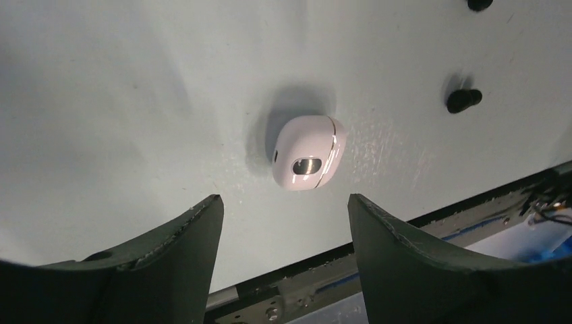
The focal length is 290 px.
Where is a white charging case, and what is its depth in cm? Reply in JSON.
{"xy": [307, 152], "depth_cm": 17.2}
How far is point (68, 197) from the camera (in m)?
0.16
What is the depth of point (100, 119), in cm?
14.0
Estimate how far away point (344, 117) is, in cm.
19.9
